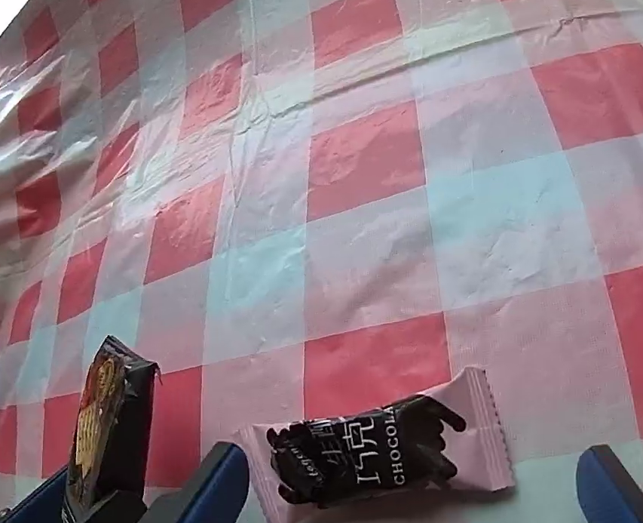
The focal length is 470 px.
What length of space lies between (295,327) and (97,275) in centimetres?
18.1

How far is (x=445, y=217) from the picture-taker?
0.560 feet

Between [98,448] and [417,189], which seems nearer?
[98,448]

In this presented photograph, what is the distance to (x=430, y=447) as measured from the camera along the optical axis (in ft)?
0.390

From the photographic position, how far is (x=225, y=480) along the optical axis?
0.311ft

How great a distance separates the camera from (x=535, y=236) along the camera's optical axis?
0.148 meters

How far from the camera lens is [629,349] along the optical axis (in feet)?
0.379

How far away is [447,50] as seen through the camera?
8.33 inches

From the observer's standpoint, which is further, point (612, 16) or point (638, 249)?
point (612, 16)

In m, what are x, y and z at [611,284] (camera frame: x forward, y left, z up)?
(0.127, -0.091, -0.005)

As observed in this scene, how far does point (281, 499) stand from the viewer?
12.9 centimetres

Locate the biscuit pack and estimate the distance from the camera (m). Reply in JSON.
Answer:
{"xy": [111, 434], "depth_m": 0.138}

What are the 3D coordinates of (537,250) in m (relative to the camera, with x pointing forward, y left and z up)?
(0.145, -0.073, 0.005)

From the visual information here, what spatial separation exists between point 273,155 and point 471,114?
0.105m

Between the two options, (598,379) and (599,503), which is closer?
(599,503)

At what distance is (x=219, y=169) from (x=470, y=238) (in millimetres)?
158

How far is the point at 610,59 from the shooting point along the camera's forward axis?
16.3 cm
